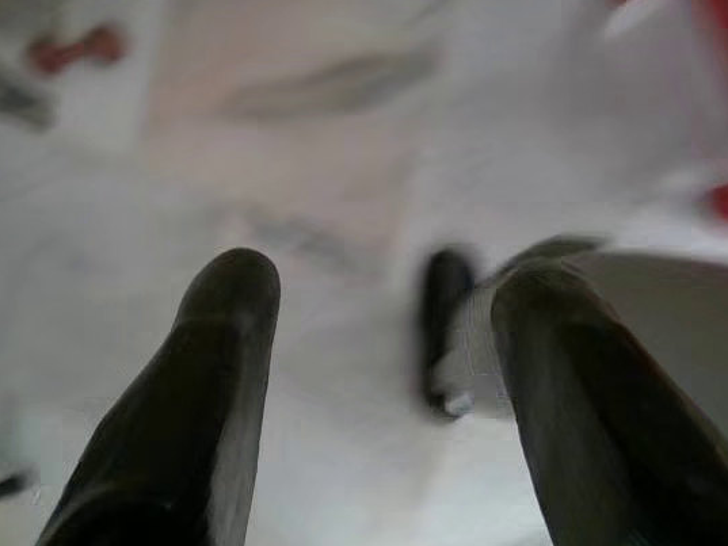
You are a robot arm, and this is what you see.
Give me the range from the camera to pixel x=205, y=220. Around 67.6cm.
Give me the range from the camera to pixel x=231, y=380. Around 6.5cm.
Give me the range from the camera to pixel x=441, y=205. Around 64.1cm.
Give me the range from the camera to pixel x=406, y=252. Around 64.6cm.
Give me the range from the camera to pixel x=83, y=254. Around 79.4cm.
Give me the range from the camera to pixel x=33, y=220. Around 81.4cm.
